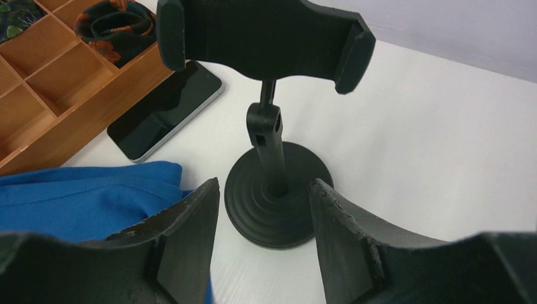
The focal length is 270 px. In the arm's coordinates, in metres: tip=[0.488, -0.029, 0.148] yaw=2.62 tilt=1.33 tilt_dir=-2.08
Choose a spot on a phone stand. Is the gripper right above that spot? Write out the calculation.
Phone stand: pixel (278, 39)
Where the gripper would land: (272, 226)
Offset right in the image ≈ 0.010 m
Offset up in the image ≈ 0.035 m
Image right, in the arm's axes = (cos(yaw), sin(yaw)) = (cos(2.62), sin(2.62)) = (-0.867, 0.498)
Image up, in the arm's axes = (-sin(yaw), cos(yaw)) = (-0.498, -0.867)
Move = offset right × image right + offset up × image up = 0.010 × (-0.867, 0.498) + 0.035 × (-0.498, -0.867) = (-0.026, -0.025) m
New position = tip + move = (0.488, -0.029) + (-0.026, -0.025) = (0.462, -0.054) m
Distance to move = √((-0.026)² + (-0.025)²) = 0.036 m
Lined up (within 0.02 m)? 0.036 ≥ 0.02, so no
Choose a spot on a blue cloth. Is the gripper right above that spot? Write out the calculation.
Blue cloth: pixel (75, 204)
Where the gripper would land: (272, 226)
Offset right in the image ≈ -0.185 m
Offset up in the image ≈ 0.016 m
Image right, in the arm's axes = (cos(yaw), sin(yaw)) = (cos(2.62), sin(2.62)) = (-0.867, 0.498)
Image up, in the arm's axes = (-sin(yaw), cos(yaw)) = (-0.498, -0.867)
Move = offset right × image right + offset up × image up = -0.185 × (-0.867, 0.498) + 0.016 × (-0.498, -0.867) = (0.152, -0.106) m
New position = tip + move = (0.488, -0.029) + (0.152, -0.106) = (0.640, -0.135) m
Distance to move = √(0.152² + (-0.106)²) = 0.185 m
Lined up (within 0.02 m)? 0.185 ≥ 0.02, so no
